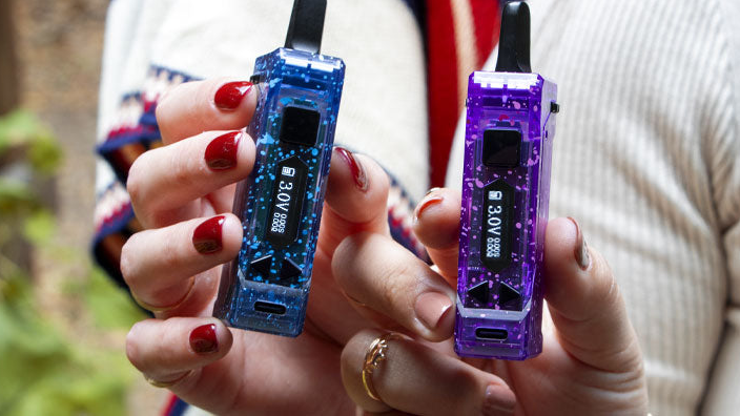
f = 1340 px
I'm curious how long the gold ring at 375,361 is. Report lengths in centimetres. 1.8 cm
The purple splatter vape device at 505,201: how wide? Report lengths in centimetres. 2.0 cm
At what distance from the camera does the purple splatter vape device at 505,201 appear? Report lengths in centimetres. 33.2 cm
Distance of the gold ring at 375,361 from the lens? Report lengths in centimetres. 37.0 cm
